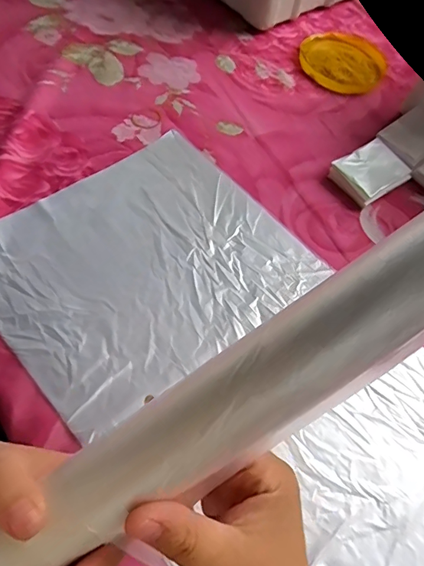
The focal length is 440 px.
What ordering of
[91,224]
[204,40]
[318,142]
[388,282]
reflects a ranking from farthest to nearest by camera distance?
[204,40], [318,142], [91,224], [388,282]

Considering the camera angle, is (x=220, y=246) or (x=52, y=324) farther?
(x=220, y=246)

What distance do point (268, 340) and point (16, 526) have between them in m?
0.125

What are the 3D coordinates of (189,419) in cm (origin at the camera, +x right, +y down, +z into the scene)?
(-1.0, 5.8, 18.4)

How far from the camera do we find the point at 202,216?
49.7 centimetres

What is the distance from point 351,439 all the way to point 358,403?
0.035m

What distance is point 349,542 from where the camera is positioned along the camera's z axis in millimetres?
347

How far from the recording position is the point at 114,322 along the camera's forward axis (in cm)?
41.9

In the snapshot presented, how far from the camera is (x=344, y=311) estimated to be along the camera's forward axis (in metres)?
0.171

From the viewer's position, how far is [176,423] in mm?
185

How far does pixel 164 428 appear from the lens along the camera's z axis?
0.186m

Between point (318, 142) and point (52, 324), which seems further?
point (318, 142)

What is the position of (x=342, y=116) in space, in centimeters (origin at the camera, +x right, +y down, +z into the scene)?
(18.3, -23.3, 60.7)

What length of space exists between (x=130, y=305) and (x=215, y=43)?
46.1 centimetres

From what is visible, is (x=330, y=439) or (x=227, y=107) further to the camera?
(x=227, y=107)

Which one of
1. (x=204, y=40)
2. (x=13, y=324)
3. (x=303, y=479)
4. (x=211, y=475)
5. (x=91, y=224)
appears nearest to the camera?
(x=211, y=475)

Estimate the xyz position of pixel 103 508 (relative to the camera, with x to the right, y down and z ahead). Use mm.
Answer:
(-46, 95, 182)

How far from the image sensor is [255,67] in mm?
651

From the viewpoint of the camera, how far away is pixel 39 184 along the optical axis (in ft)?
1.613

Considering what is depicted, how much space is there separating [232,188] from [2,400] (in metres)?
0.332

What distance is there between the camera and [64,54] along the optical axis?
601mm

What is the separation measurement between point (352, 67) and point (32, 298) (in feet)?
1.876

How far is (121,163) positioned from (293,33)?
15.49 inches
